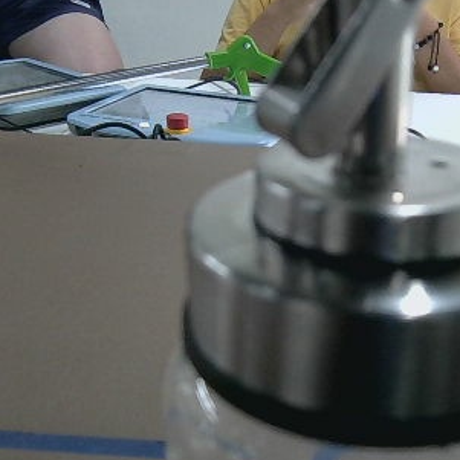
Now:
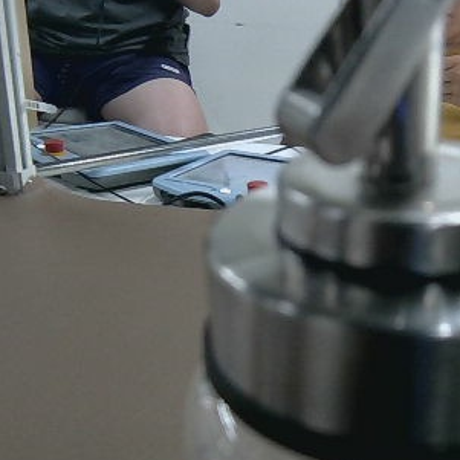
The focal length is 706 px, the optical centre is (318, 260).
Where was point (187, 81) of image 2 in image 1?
[98, 16]
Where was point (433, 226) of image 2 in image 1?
moved
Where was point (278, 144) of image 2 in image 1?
[198, 78]
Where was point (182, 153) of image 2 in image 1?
[97, 88]
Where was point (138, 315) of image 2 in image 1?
[57, 240]
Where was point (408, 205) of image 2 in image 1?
moved
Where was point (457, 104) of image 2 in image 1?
hidden
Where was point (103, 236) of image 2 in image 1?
[16, 166]
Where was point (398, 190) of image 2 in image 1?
moved
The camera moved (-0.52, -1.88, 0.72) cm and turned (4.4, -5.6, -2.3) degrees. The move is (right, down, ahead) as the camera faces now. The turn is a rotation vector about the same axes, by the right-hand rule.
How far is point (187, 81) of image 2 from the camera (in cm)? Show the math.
In image 1: (98, 16)
Lens distortion: small
Without the rotation = (98, 16) rotated by (-4.4, 5.6, 2.3) degrees = (184, 74)
Disparity in y = 74 - 81 = -7 px, too small to triangulate
Estimated depth: about 162.3 cm
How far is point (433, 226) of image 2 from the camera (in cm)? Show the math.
In image 1: it moved, so can't triangulate
Estimated depth: about 21.9 cm
